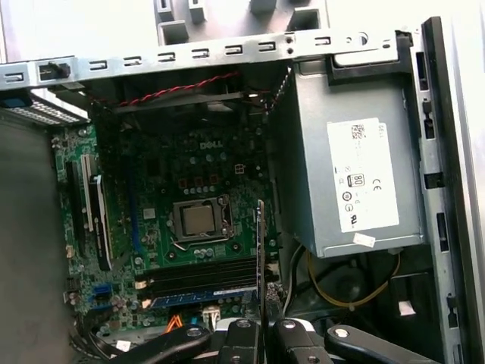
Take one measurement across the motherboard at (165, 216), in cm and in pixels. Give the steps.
True size ≈ 24.2 cm
Edges: (64, 225), (272, 208)
Apparent size = √((272 − 64)² + (225 − 208)²) = 209 px
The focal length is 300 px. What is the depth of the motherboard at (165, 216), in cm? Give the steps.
Distance from the camera = focal length × true size / apparent size = 300 × 24.2 / 209 = 34.7 cm
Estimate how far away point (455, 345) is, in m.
0.206
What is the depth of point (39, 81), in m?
0.190
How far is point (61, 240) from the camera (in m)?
0.340
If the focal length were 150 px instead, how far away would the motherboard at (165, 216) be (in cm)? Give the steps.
Distance from the camera = focal length × true size / apparent size = 150 × 24.2 / 209 = 17.4 cm
